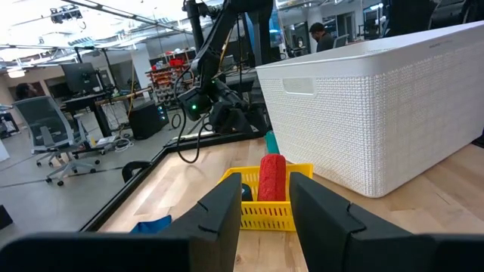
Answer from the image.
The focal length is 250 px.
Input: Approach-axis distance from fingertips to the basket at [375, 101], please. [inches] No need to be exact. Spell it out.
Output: eight inches
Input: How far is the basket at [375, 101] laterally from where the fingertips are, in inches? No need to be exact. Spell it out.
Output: right six inches
